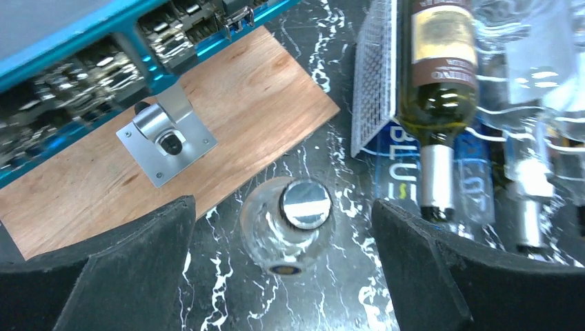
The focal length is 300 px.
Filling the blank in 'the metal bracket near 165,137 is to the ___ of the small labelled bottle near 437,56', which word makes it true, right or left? Left
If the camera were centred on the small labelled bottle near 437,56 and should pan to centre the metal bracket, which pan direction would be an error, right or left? Right
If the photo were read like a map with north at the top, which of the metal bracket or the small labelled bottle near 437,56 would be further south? The metal bracket
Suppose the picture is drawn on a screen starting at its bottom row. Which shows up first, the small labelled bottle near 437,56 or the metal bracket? The metal bracket
